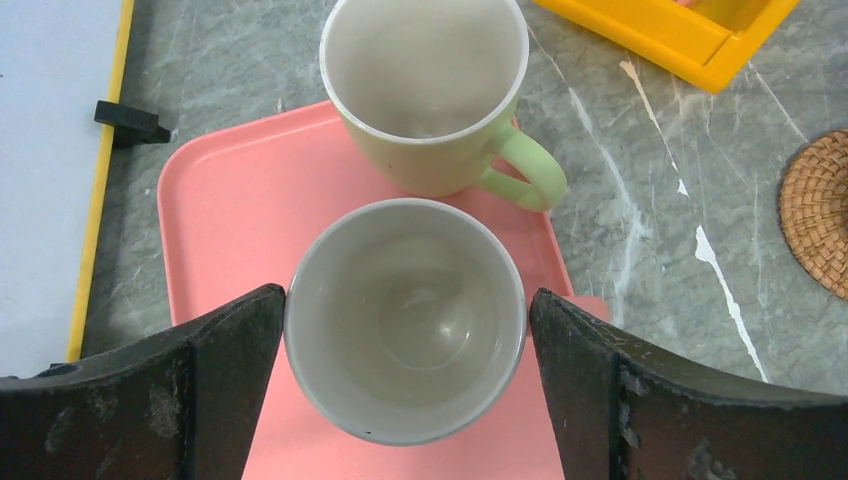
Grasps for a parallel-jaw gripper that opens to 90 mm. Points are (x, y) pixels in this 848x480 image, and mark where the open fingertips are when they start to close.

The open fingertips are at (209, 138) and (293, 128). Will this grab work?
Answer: No

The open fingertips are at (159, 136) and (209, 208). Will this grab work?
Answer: No

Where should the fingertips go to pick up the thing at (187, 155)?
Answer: [[202, 191], [235, 99]]

